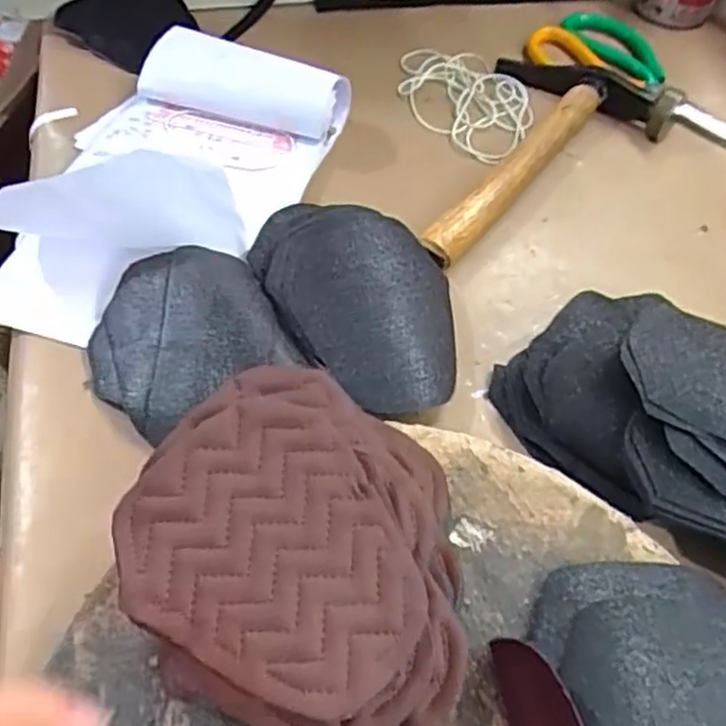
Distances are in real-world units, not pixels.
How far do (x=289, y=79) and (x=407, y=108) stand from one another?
0.299 feet

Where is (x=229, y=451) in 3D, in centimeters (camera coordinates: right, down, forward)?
(-4.8, 3.1, 24.1)

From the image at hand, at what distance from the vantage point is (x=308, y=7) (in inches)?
21.01

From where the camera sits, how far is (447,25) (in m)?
0.559

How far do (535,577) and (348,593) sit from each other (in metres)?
0.094

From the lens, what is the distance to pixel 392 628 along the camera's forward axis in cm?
21.8

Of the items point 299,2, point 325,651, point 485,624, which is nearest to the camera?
point 325,651

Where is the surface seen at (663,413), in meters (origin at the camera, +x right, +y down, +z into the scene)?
(0.127, 0.021, 0.287)

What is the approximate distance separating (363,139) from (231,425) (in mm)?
279

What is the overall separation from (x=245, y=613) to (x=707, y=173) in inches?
16.06

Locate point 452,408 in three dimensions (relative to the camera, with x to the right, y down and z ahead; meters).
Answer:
(0.044, 0.022, 0.330)

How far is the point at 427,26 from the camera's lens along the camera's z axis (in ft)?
1.825

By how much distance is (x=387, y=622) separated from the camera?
0.717 feet

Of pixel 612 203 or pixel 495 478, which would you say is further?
pixel 612 203

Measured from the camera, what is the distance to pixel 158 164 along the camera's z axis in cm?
32.1

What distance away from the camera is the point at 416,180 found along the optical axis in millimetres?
429

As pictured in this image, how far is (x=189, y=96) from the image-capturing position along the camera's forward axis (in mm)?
426

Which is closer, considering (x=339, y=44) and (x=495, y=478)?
(x=495, y=478)

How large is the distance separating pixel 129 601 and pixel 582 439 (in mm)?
200

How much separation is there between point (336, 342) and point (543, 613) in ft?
0.500

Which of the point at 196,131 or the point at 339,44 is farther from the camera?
the point at 339,44

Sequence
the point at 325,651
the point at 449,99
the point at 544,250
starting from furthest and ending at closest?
the point at 449,99, the point at 544,250, the point at 325,651

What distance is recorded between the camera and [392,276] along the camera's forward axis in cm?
34.9
